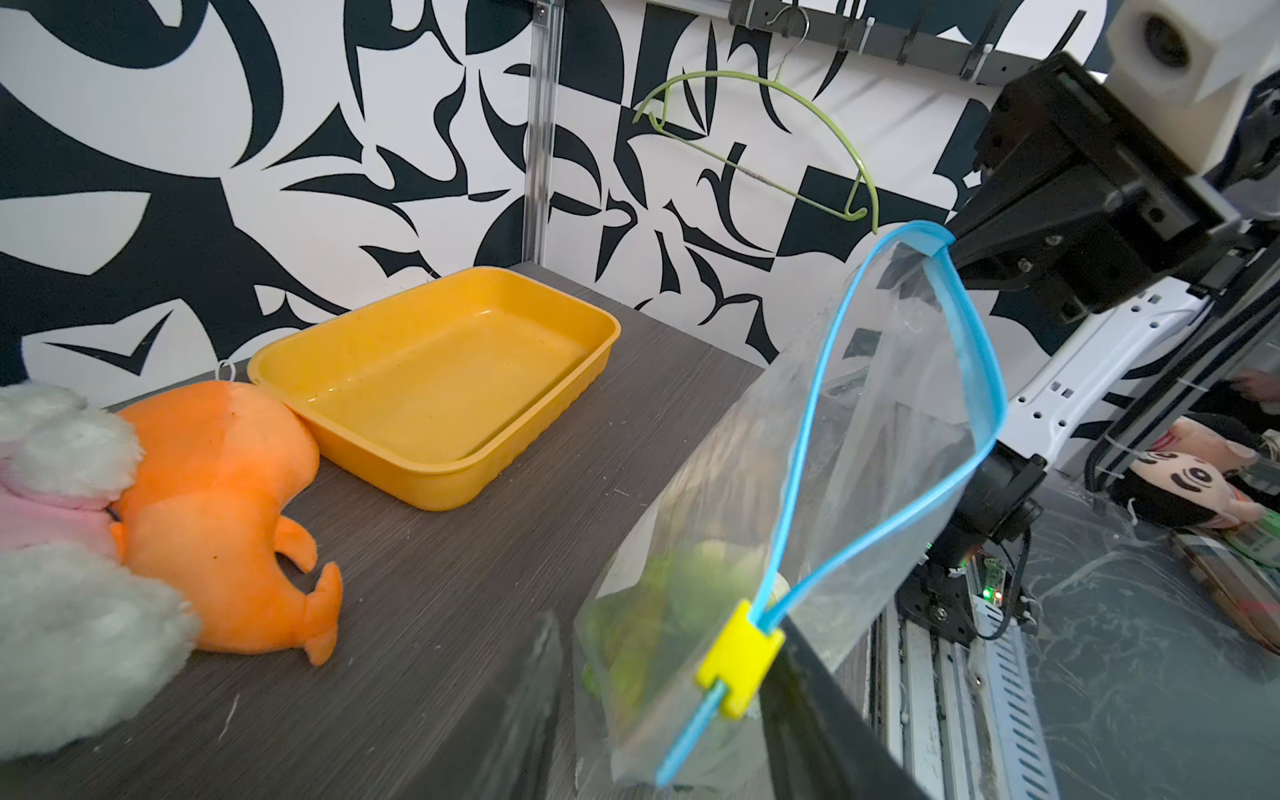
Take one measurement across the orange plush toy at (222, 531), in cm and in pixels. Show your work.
Real size ≈ 18.0 cm
Edge pixels: (196, 384), (244, 653)
Size in the image = √((244 - 196)² + (653 - 384)²) = 273 px
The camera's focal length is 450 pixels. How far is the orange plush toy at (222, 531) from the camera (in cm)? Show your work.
Depth = focal length · real size / size in the image = 450 · 18.0 / 273 = 29.7 cm
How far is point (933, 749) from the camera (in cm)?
34.1
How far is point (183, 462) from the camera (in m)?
0.291
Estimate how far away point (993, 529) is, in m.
0.417
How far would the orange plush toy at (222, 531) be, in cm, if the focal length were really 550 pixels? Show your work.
Depth = focal length · real size / size in the image = 550 · 18.0 / 273 = 36.3 cm
